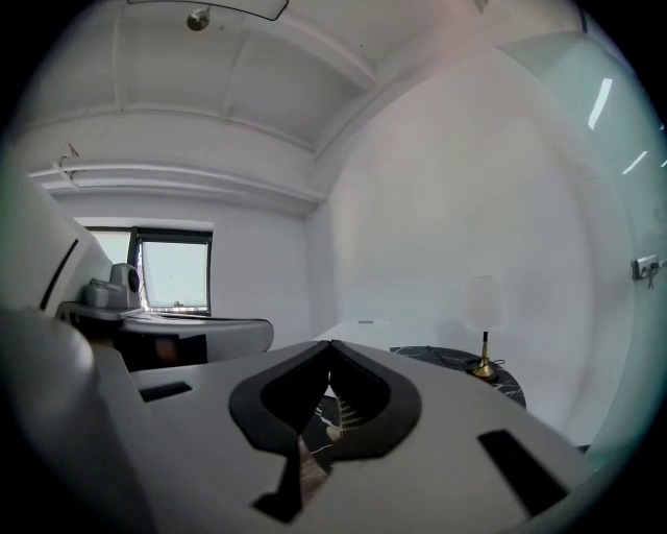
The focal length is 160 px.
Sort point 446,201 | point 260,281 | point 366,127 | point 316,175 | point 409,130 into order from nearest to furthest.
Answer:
point 446,201, point 409,130, point 366,127, point 260,281, point 316,175

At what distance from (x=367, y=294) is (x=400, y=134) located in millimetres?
1179

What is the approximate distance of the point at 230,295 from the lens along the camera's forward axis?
1287 mm

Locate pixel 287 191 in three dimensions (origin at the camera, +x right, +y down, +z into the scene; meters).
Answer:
(-0.436, -0.691, 1.354)

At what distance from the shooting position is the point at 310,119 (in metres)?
1.630

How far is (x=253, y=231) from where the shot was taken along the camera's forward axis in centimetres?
150.5

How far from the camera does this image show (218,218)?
4.255ft

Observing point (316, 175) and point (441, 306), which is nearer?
point (441, 306)

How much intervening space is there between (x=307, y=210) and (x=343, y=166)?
60.8 centimetres

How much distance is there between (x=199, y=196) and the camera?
45.06 inches

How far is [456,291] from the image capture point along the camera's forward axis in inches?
26.17

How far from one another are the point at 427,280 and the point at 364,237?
1.791 feet

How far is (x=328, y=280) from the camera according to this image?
58.66 inches

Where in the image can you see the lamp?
(484,312)

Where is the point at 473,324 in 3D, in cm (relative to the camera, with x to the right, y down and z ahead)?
(49.6, 21.1, 43.1)

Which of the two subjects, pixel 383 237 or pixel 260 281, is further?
pixel 260 281

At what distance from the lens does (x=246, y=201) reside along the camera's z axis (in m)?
1.396

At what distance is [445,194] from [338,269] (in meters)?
0.978
